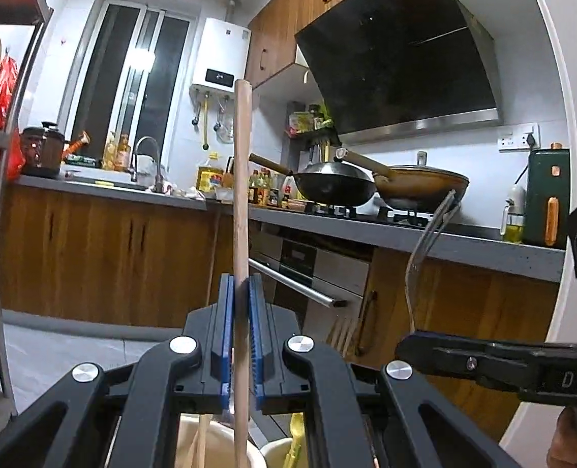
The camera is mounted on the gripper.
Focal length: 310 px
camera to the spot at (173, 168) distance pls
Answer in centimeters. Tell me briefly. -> In this image, the depth of the spot at (173, 168) is roughly 194.9 cm.
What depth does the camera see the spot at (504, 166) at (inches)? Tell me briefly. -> The spot at (504, 166) is at a depth of 34.3 in.
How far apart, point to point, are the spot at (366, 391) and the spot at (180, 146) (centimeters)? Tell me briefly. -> Straight-line distance, the spot at (366, 391) to the spot at (180, 146): 212.5 cm.
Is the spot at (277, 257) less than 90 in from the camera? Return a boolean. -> True
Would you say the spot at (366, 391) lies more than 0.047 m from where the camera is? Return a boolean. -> True
